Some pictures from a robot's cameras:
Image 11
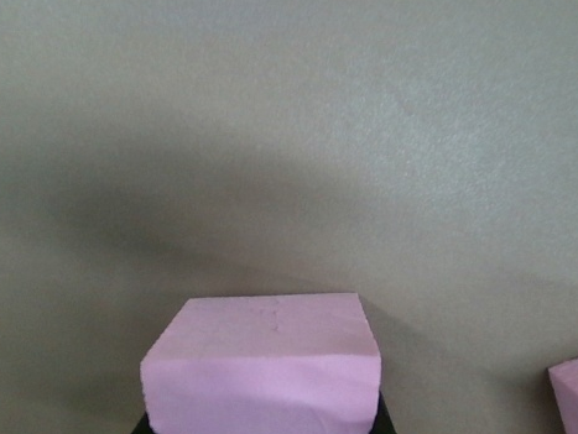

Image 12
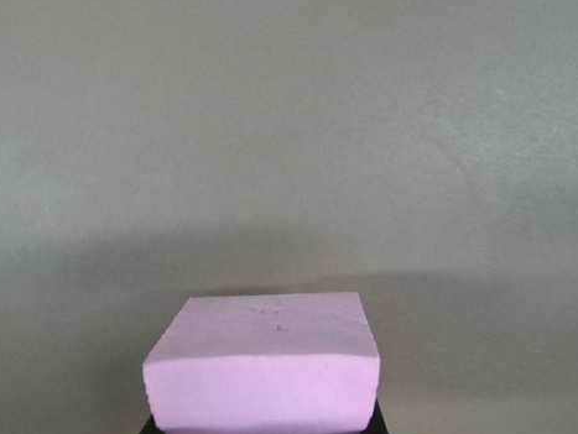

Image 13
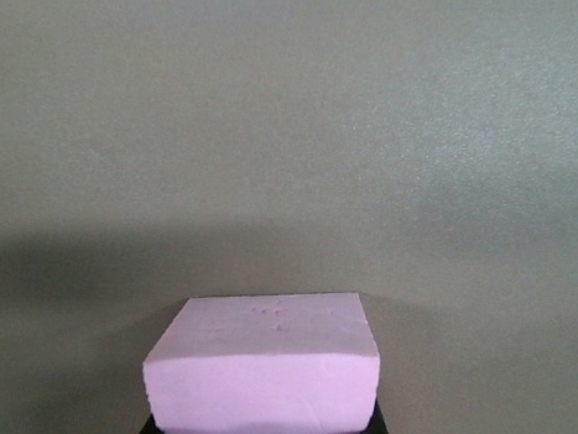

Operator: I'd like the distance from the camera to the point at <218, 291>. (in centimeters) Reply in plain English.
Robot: In this image, the depth of the point at <218, 291> is roughly 18.3 cm.
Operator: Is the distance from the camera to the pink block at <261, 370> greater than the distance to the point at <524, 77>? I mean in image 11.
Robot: No.
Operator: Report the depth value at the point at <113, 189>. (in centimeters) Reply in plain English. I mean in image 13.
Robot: The distance between the lens and the point at <113, 189> is 18.3 cm.
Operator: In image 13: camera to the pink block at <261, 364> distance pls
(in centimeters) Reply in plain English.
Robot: The pink block at <261, 364> has a depth from the camera of 12.1 cm.
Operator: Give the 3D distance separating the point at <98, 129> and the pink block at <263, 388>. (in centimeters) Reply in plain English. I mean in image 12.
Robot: The actual distance between the point at <98, 129> and the pink block at <263, 388> is close to 18.9 cm.
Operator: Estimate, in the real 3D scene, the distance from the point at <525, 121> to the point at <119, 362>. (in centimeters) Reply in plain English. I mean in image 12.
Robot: The real-world distance between the point at <525, 121> and the point at <119, 362> is approximately 24.9 cm.
